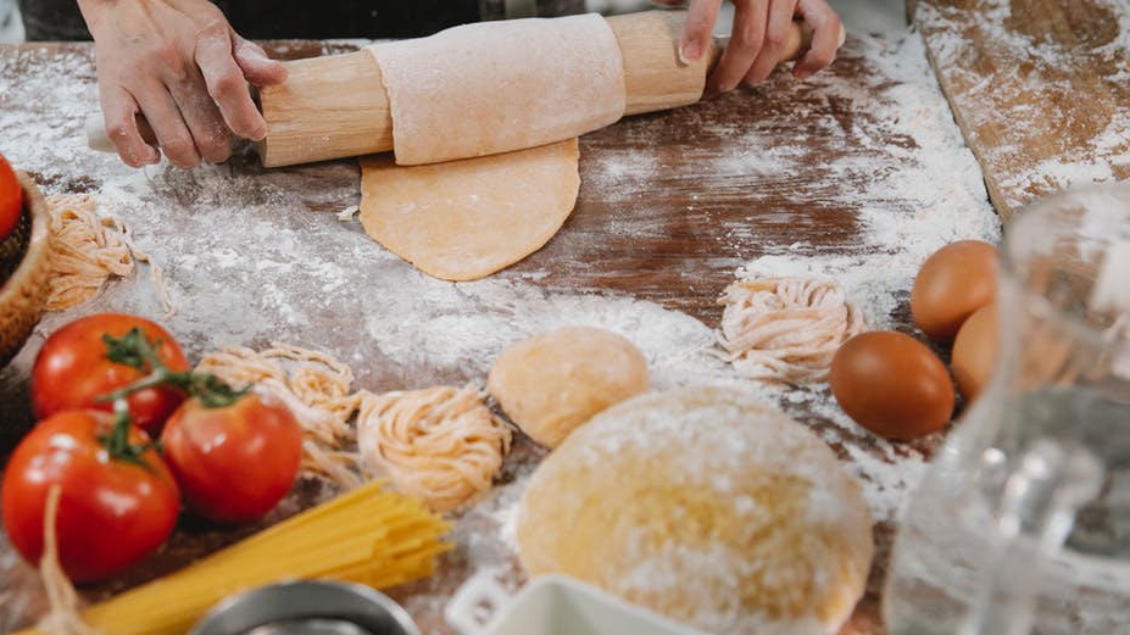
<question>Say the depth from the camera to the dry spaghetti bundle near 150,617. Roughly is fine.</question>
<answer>24 inches</answer>
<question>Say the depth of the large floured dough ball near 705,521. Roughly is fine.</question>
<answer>25 inches</answer>
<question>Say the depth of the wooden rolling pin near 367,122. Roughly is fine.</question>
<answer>36 inches</answer>
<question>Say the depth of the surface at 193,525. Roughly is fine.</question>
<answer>27 inches</answer>
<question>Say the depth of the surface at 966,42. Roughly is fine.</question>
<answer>41 inches</answer>
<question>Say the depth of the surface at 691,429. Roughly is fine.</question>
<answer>26 inches</answer>
